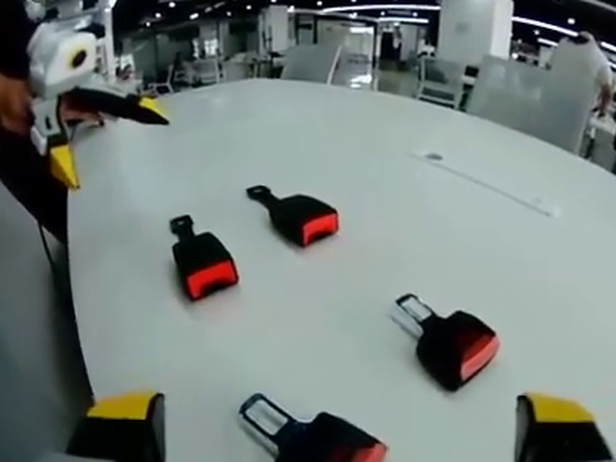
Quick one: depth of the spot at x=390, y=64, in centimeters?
Roughly 572.8 cm.
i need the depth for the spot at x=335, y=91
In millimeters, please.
That's 1260 mm.
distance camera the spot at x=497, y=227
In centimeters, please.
I'd estimate 36.0 cm.
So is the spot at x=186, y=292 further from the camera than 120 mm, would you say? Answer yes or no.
Yes.
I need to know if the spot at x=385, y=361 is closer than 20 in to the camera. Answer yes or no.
Yes.
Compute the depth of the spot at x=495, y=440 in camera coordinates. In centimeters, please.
The spot at x=495, y=440 sits about 14.4 cm away.
